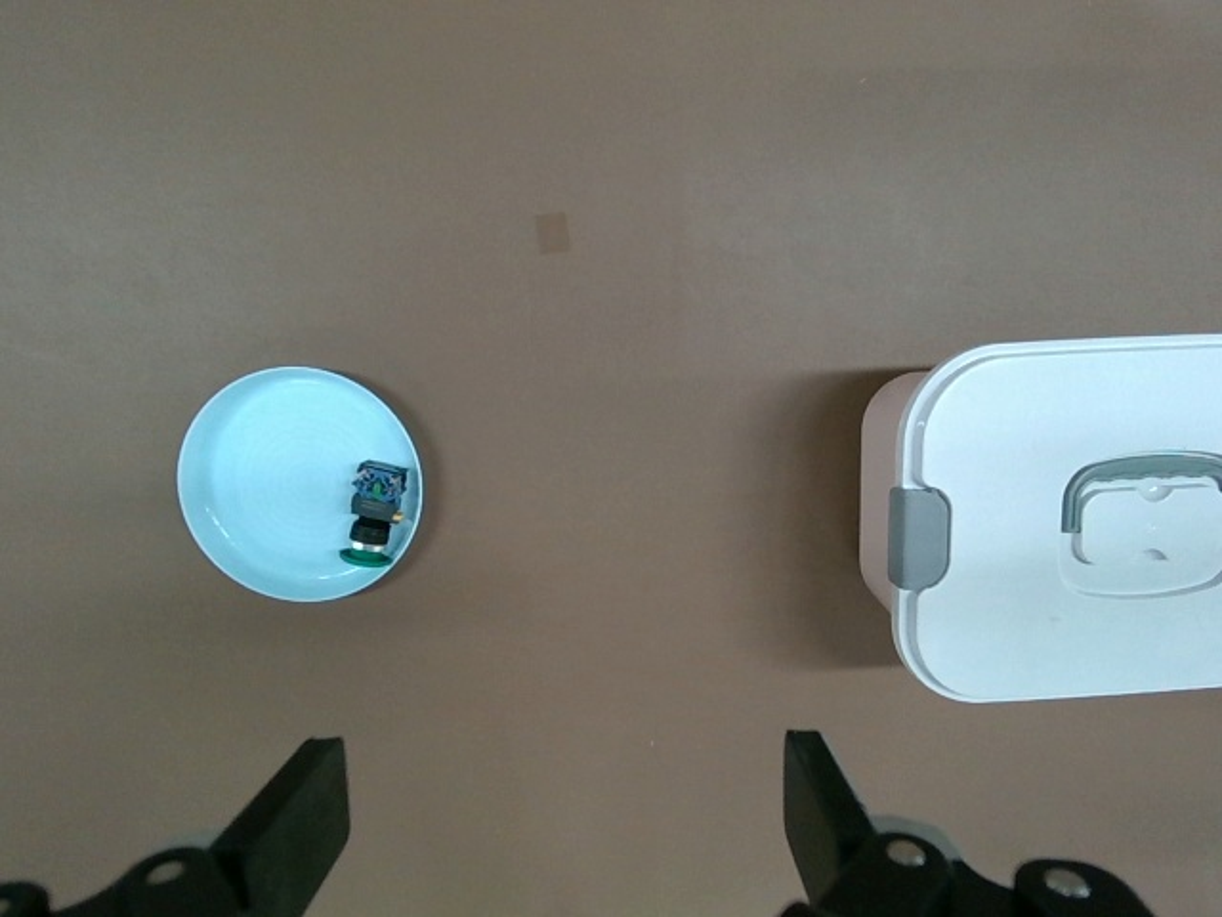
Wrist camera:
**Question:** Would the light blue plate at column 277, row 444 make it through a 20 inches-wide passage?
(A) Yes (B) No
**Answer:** A

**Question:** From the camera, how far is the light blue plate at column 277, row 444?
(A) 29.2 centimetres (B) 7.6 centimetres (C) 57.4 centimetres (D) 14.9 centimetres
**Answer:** C

